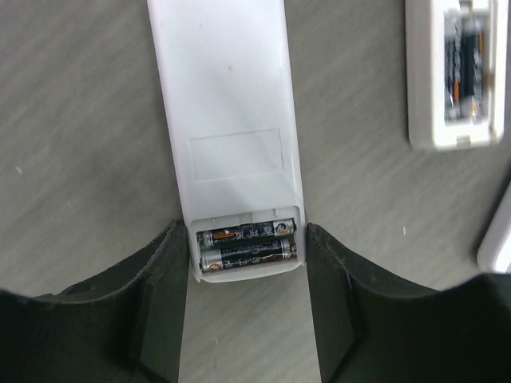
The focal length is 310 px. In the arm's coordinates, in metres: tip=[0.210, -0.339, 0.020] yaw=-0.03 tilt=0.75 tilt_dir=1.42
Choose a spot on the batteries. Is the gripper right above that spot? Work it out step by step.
Batteries: at (243, 255)
Where the gripper would land: (249, 231)
Error right in the picture ≈ -0.003 m
Error up in the picture ≈ -0.008 m
Picture right, in the arm's axes = (cos(yaw), sin(yaw)) = (cos(-0.03), sin(-0.03)) = (1.000, -0.030)
Picture up, in the arm's axes = (-sin(yaw), cos(yaw)) = (0.030, 1.000)
Move = error right * picture right + error up * picture up = -0.003 * (1.000, -0.030) + (-0.008) * (0.030, 1.000) = (-0.003, -0.008) m
Target = tip + move = (0.210, -0.339) + (-0.003, -0.008) = (0.207, -0.347) m
Distance to move = sqrt((-0.003)^2 + (-0.008)^2) = 0.009 m
Lined up (within 0.02 m)? 0.009 < 0.02, so yes
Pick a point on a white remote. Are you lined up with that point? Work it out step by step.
White remote: at (231, 104)
Where the gripper would land: (249, 231)
Error right in the picture ≈ -0.008 m
Error up in the picture ≈ 0.057 m
Picture right, in the arm's axes = (cos(yaw), sin(yaw)) = (cos(-0.03), sin(-0.03)) = (1.000, -0.030)
Picture up, in the arm's axes = (-sin(yaw), cos(yaw)) = (0.030, 1.000)
Move = error right * picture right + error up * picture up = -0.008 * (1.000, -0.030) + 0.057 * (0.030, 1.000) = (-0.006, 0.057) m
Target = tip + move = (0.210, -0.339) + (-0.006, 0.057) = (0.204, -0.282) m
Distance to move = sqrt((-0.006)^2 + 0.057^2) = 0.057 m
Lined up (within 0.02 m)? 0.057 >= 0.02, so no
